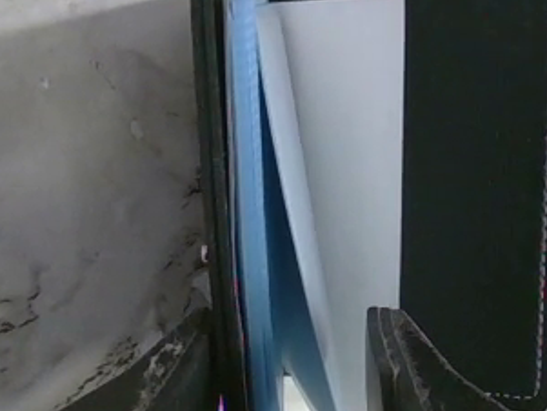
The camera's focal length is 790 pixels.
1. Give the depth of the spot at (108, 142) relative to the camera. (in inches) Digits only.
7.0
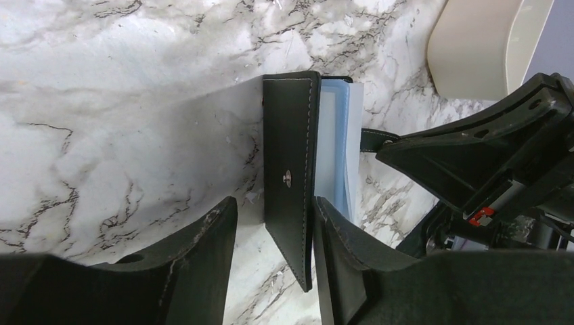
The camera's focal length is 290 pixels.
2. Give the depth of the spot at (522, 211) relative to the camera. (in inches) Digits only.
7.7
